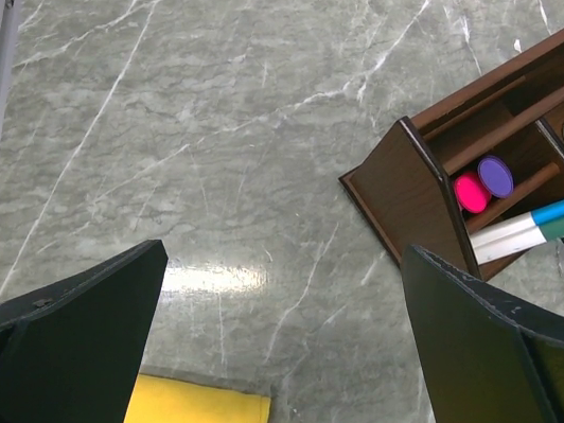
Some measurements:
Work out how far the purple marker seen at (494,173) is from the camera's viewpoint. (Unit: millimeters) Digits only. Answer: 248
